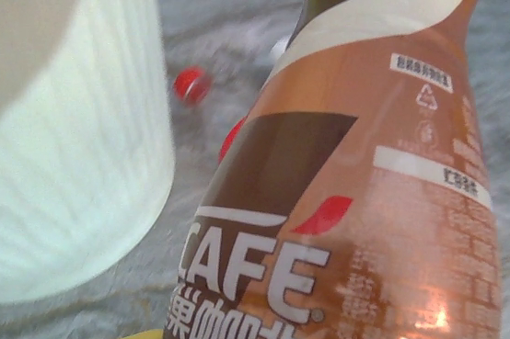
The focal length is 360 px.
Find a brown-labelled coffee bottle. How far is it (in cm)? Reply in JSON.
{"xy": [362, 230], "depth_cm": 5.0}
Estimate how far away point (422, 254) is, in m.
0.05
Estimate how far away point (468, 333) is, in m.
0.05
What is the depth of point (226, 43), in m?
0.39
